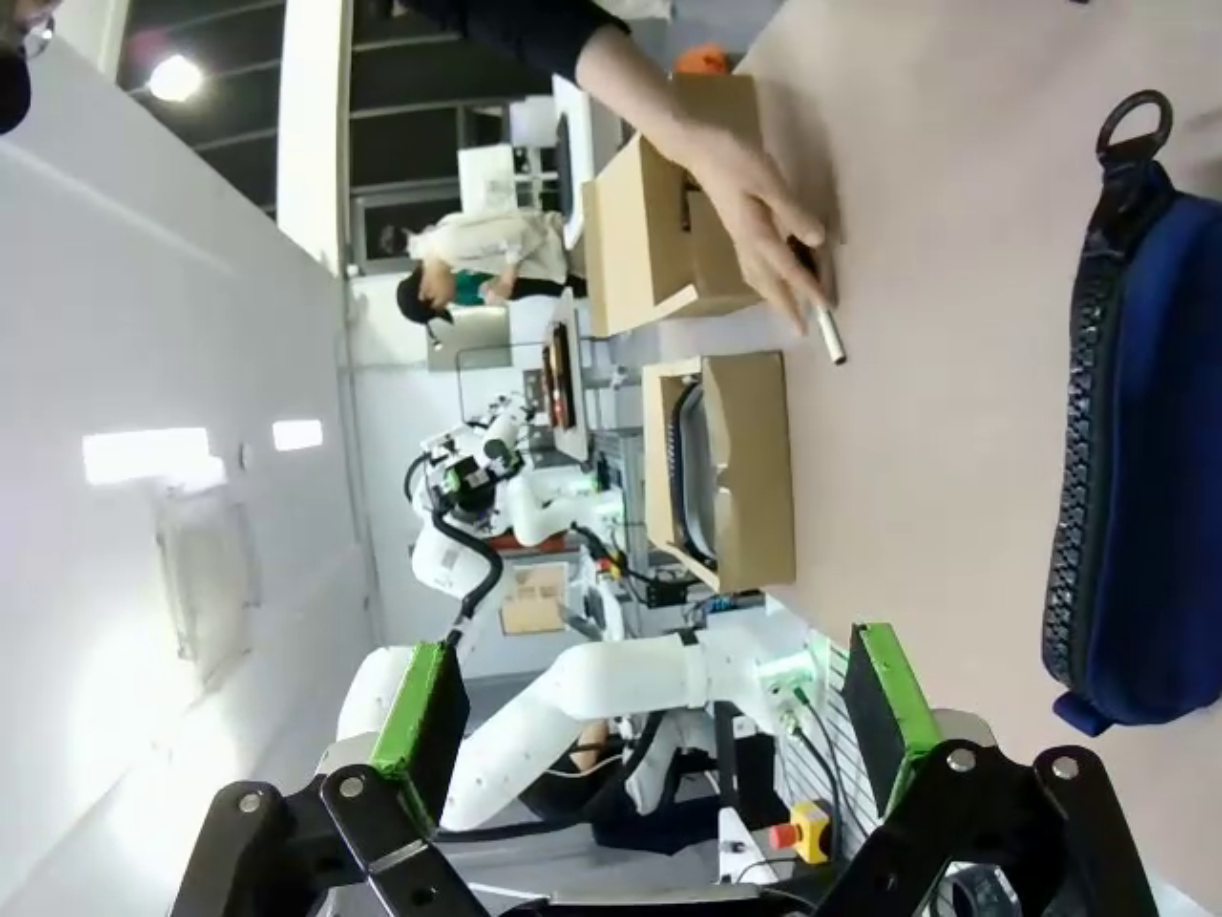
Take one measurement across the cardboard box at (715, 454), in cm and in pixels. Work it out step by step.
Real span ≈ 23.3 cm
Endpoints: (710, 357), (723, 590)
Span in pixels = √((723 − 710)² + (590 − 357)²) = 233 px
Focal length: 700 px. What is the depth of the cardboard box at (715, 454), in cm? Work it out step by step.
Depth = focal length × real span ÷ span in pixels = 700 × 23.3 ÷ 233 = 70.0 cm
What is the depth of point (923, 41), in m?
0.361
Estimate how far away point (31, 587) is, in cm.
152.8
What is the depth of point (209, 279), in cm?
290.6
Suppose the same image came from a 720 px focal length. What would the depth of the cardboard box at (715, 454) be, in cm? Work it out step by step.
Depth = focal length × real span ÷ span in pixels = 720 × 23.3 ÷ 233 = 72.0 cm
